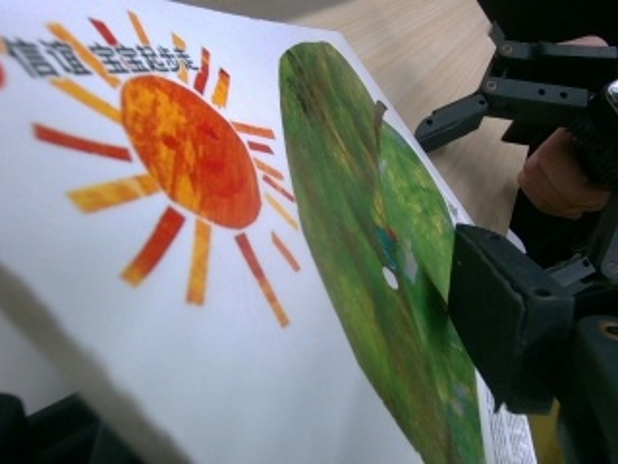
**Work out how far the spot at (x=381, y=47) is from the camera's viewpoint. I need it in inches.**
Around 9.6 in.

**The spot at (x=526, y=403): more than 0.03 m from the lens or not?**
yes

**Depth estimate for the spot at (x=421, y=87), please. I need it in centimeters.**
Depth: 26.2 cm.

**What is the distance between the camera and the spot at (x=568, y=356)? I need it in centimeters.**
The camera is 6.5 cm from the spot at (x=568, y=356).

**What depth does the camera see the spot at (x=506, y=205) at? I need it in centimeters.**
The camera is 27.6 cm from the spot at (x=506, y=205).

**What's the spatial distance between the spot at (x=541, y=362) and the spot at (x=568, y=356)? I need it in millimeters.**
5 mm or so.

